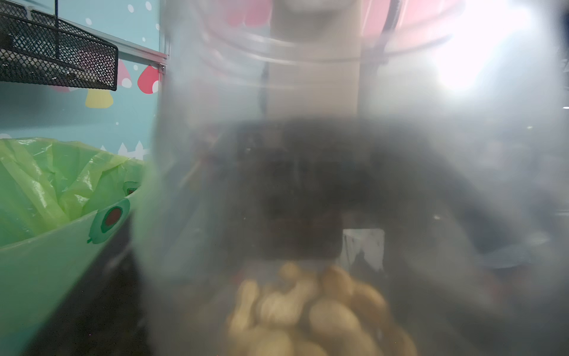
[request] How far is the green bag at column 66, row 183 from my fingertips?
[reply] 14.4 in
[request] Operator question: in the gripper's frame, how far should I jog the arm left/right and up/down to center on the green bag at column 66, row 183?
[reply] left 12.3 in and down 2.0 in
